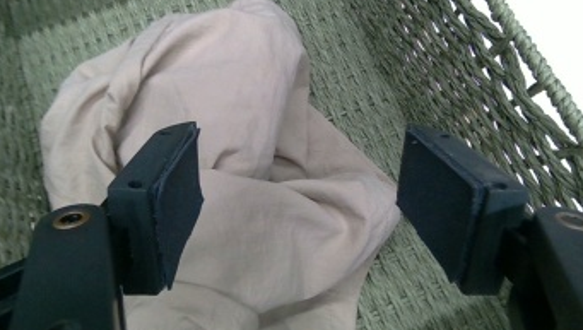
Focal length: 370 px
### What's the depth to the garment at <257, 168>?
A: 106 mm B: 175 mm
B

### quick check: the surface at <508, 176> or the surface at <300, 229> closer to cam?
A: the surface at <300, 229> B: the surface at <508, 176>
B

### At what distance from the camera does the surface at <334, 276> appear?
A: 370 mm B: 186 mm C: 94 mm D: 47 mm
B

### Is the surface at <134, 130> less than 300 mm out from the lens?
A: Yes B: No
A

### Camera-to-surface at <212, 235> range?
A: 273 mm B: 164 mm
B

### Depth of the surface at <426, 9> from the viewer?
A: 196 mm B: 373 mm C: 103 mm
A

